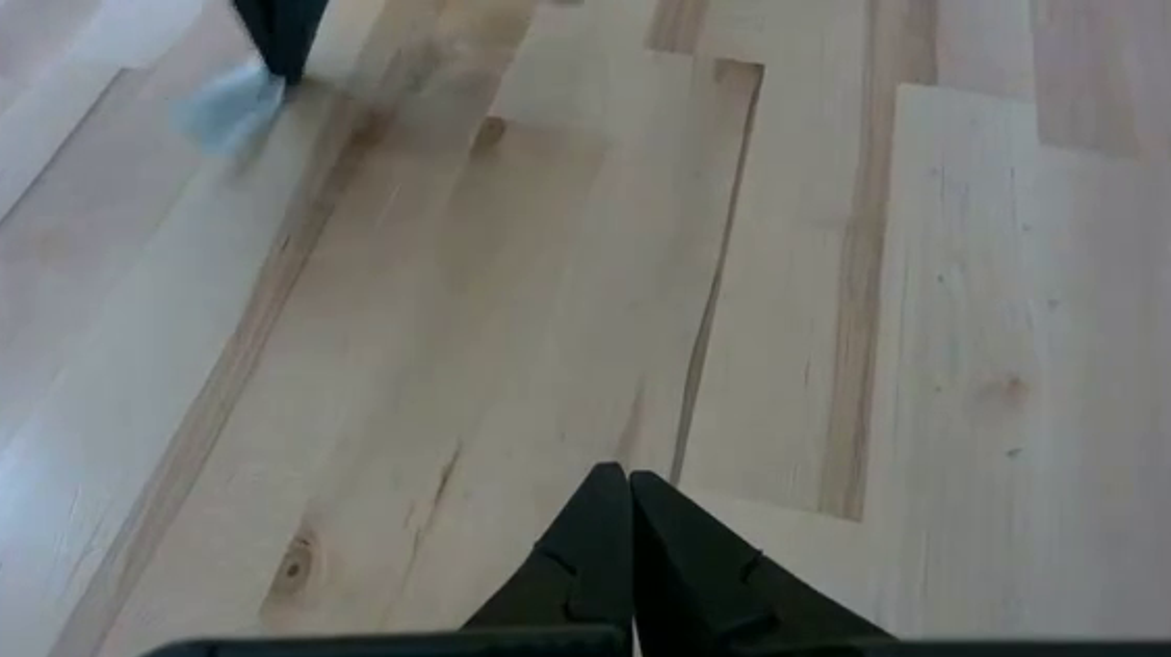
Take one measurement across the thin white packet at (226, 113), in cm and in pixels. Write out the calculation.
Physical span ≈ 3.8 cm
Edge pixels: (191, 138), (280, 77)
Apparent span = √((280 − 191)² + (138 − 77)²) = 108 px
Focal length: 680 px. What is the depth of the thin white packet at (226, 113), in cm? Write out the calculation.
Distance = focal length × physical span / apparent span = 680 × 3.8 / 108 = 23.9 cm
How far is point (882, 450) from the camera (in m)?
0.165
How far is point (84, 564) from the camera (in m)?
0.162
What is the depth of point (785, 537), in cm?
15.6
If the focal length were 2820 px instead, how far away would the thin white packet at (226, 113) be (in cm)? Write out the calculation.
Distance = focal length × physical span / apparent span = 2820 × 3.8 / 108 = 99.2 cm
